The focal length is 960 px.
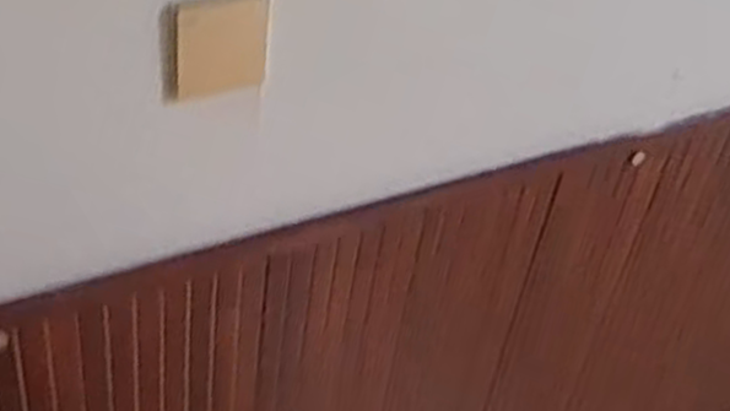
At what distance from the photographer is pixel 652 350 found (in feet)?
5.25

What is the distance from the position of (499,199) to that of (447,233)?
7.9 cm

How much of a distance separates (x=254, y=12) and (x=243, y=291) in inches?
12.93

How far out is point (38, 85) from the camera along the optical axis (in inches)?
31.49

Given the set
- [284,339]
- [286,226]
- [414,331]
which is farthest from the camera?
[414,331]

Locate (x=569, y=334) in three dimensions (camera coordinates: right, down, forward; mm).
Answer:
(308, 194, 1448)

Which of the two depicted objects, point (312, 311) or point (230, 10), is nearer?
point (230, 10)

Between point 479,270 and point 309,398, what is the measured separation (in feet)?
0.87

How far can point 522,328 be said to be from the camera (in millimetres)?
1373

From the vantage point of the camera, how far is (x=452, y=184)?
109.5 centimetres

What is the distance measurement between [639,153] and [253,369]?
1.879 ft

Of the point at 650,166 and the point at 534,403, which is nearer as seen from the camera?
the point at 650,166

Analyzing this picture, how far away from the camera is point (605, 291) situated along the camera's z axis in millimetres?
1423

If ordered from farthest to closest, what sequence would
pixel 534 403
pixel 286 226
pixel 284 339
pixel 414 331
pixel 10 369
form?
pixel 534 403 > pixel 414 331 > pixel 284 339 > pixel 286 226 > pixel 10 369

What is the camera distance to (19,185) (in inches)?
32.12

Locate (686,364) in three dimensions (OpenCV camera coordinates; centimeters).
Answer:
(56.4, 28.0, 169.6)

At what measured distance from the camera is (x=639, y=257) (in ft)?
4.64

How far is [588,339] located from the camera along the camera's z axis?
1.48m

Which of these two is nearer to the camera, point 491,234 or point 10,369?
point 10,369

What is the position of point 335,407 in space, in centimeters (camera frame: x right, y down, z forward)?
(-3.8, 26.0, 122.7)

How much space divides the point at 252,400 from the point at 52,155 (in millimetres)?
423

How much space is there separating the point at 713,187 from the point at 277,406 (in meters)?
0.72

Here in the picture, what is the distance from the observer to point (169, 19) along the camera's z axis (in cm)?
76.4
